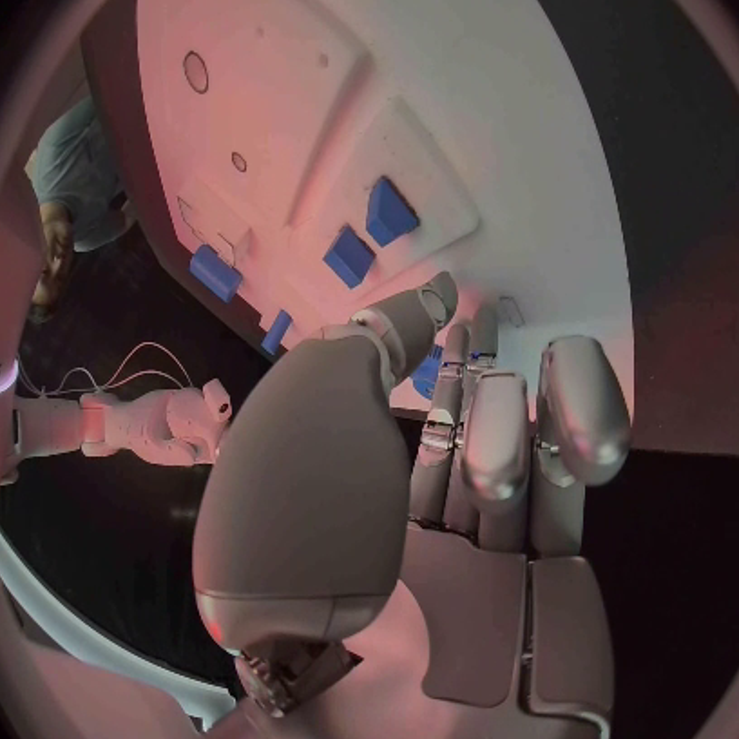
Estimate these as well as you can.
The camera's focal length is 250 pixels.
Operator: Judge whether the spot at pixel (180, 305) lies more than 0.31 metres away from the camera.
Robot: yes
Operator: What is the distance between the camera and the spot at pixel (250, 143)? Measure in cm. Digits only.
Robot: 10.3
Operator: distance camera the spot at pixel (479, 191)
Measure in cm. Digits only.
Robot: 7.9
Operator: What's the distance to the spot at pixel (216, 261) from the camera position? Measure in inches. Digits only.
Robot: 9.8
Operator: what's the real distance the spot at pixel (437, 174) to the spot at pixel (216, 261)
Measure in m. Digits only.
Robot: 0.269
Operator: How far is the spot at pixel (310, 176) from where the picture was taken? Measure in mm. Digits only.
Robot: 112
